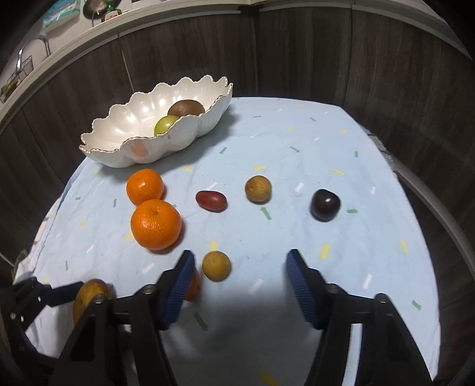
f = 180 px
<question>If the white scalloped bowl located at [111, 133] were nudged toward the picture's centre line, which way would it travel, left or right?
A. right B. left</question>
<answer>A</answer>
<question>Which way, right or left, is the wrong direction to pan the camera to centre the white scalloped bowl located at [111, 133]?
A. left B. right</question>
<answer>B</answer>
